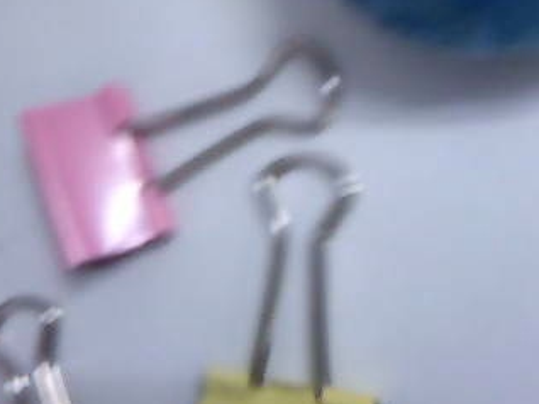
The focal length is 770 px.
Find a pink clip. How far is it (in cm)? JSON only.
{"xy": [107, 204], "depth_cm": 11.8}
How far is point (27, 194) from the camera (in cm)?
13.0
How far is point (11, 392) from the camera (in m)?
0.127
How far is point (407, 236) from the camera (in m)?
0.109
